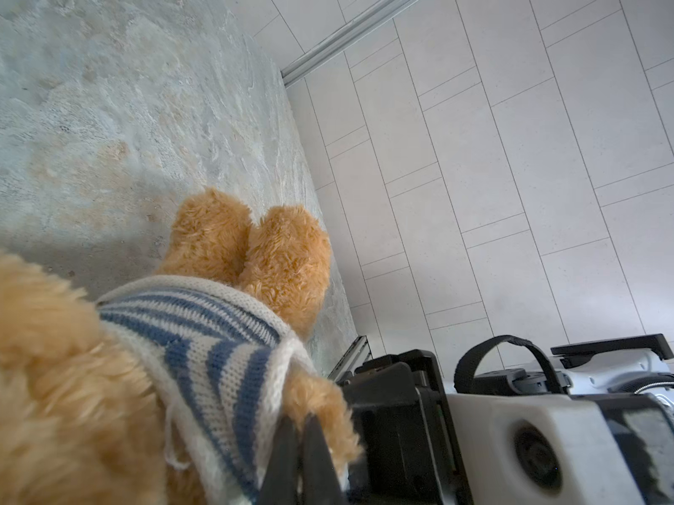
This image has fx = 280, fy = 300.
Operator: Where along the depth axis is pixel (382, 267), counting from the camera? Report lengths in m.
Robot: About 0.789 meters from the camera.
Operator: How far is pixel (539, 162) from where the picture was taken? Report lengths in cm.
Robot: It's roughly 70.4 centimeters from the lens.
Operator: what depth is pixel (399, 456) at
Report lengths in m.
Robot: Maybe 0.155 meters.
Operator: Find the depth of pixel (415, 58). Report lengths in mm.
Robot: That's 761 millimeters.
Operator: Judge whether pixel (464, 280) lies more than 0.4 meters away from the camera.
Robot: yep
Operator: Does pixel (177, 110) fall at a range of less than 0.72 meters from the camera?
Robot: yep
